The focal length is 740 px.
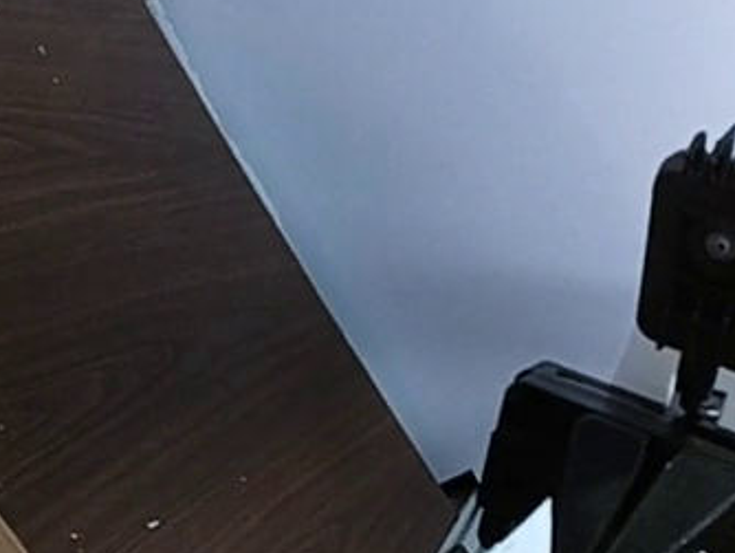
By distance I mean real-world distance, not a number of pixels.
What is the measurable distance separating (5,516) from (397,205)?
534 millimetres

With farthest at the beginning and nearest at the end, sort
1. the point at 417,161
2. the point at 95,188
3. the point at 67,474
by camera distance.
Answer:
the point at 417,161 → the point at 95,188 → the point at 67,474

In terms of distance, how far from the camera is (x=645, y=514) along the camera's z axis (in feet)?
0.490

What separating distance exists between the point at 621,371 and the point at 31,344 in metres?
0.359

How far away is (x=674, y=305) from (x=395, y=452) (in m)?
0.583

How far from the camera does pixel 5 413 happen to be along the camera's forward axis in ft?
1.259

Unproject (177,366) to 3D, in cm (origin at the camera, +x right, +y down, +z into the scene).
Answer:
(-14.0, 6.4, 52.9)

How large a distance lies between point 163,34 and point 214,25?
7.3 cm

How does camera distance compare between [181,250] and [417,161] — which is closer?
[181,250]

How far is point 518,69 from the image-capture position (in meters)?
0.725

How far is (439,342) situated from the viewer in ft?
2.594

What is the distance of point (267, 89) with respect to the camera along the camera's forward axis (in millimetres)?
829

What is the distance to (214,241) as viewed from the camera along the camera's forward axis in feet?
2.176

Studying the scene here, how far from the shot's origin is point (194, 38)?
0.857m

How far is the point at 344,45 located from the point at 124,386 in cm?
47.2

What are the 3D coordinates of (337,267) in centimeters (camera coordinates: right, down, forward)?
(-3.3, -1.0, 82.0)

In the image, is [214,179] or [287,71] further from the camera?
[287,71]

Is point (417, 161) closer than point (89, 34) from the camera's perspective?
No

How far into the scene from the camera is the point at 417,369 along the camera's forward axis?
80.3 cm

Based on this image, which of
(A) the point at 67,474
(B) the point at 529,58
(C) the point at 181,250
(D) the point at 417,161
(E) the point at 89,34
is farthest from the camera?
(D) the point at 417,161

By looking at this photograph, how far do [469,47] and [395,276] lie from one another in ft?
0.839

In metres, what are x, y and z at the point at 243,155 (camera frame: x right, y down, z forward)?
(-0.140, -0.137, 0.823)

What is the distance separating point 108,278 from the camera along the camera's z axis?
1.699 ft
